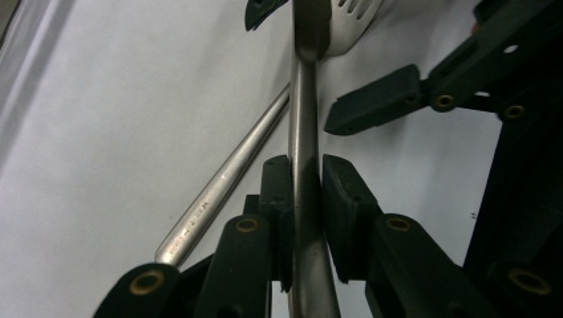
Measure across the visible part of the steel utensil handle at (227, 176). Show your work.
Physical span ≈ 1.1 cm
Edges: (218, 170), (236, 183)
Span in the image = √((236 − 218)² + (183 − 170)²) = 22 px
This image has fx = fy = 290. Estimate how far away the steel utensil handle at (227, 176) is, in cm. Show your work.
Distance from the camera = focal length × physical span ÷ span in the image = 290 × 1.1 ÷ 22 = 14.5 cm
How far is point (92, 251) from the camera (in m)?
0.138
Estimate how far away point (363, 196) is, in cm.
7.0
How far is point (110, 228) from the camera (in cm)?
13.9
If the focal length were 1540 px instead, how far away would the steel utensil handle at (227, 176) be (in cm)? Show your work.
Distance from the camera = focal length × physical span ÷ span in the image = 1540 × 1.1 ÷ 22 = 77.0 cm
